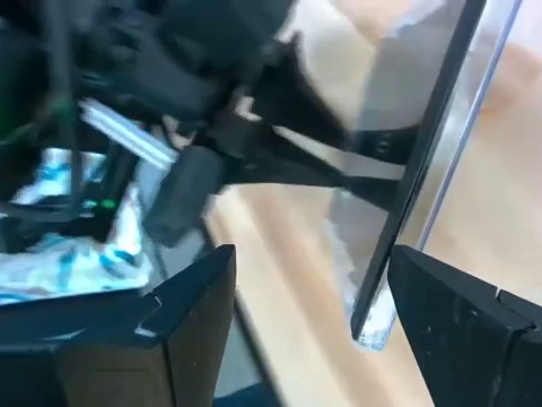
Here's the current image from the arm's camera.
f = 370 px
Point <246, 325> lies at roughly 31.5 cm from the camera.
The estimated depth of point <355, 170> from the camera is 22.0 cm.
The image puts point <217, 271> at a depth of 8.6 cm.
Point <111, 92> has a depth from the camera of 16.3 cm.
The camera depth at point <525, 132> is 15.9 cm.
